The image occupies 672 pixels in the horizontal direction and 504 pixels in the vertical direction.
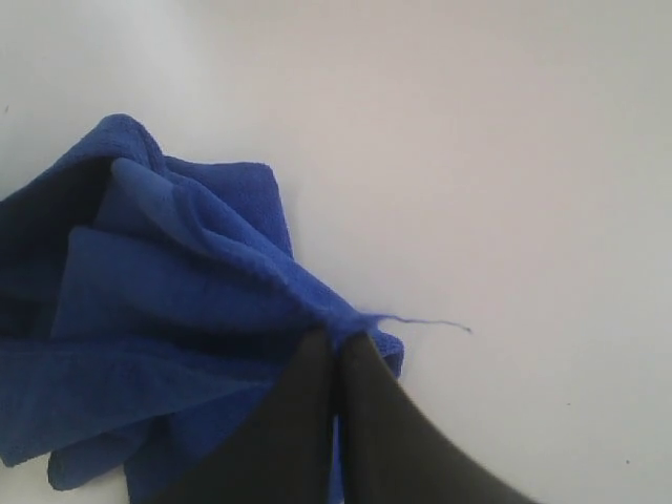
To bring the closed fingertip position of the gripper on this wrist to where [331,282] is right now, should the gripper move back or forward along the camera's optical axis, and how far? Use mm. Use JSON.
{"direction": "forward", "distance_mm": 165}

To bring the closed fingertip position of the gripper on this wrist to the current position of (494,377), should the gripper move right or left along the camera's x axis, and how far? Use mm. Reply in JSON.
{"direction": "right", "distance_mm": 79}

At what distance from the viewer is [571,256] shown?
0.28 m

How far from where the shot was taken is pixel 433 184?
0.30 metres

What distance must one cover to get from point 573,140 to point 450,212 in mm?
85

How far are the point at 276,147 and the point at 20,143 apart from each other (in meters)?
0.18

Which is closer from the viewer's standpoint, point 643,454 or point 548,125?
point 643,454

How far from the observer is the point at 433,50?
342mm

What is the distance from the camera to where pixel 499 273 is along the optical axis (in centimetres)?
27.6

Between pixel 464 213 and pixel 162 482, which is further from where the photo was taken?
pixel 464 213

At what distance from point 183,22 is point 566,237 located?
0.30 metres

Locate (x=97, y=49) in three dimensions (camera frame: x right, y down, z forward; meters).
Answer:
(-0.172, -0.130, 0.379)

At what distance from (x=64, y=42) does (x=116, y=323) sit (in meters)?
0.25

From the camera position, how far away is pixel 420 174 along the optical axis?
0.31 meters

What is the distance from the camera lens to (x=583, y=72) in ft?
1.05

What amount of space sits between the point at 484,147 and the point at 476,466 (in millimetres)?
262

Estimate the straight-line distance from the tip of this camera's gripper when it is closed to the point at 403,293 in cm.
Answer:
16.2

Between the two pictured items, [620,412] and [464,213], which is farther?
[464,213]

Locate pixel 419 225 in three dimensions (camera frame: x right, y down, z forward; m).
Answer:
(0.048, -0.002, 0.293)

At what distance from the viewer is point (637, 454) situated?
9.24 inches

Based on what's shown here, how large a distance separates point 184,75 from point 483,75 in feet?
0.66

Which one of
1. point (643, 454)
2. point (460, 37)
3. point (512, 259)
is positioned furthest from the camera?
point (460, 37)

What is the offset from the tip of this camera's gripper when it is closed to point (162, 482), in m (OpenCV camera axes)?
(-0.080, 0.086, 0.124)

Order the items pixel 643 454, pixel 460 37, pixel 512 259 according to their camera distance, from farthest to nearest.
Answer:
pixel 460 37, pixel 512 259, pixel 643 454

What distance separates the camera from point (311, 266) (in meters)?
0.29

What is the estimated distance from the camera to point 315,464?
6.7 centimetres

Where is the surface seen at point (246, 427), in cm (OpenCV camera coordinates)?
(-1.3, 2.9, 7.6)
